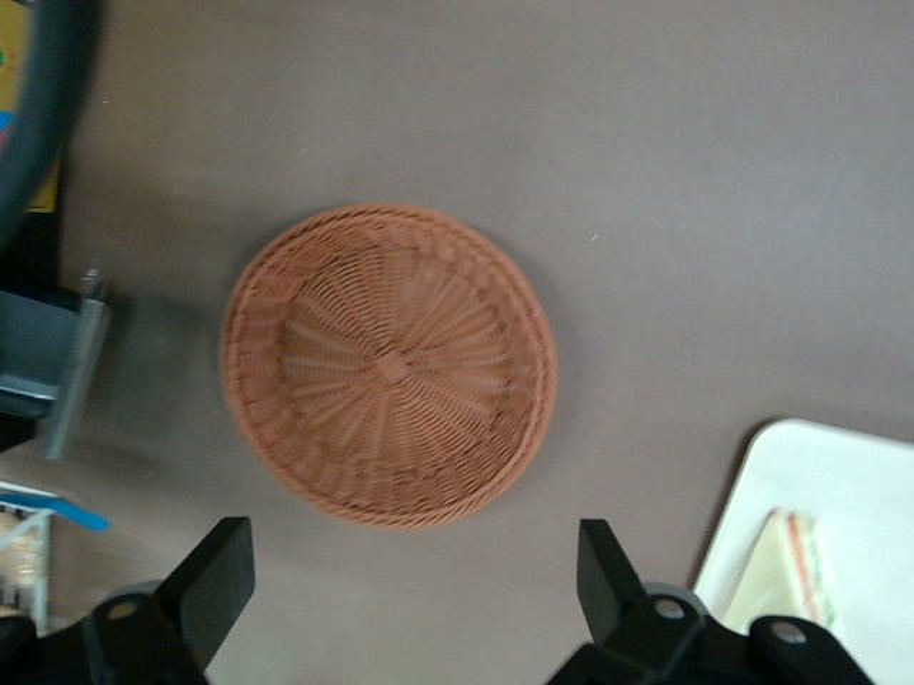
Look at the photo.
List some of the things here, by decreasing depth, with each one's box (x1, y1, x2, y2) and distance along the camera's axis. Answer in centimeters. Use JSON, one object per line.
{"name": "white tray", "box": [694, 420, 914, 685], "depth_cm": 51.9}
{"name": "round wicker basket", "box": [221, 204, 557, 528], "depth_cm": 51.1}

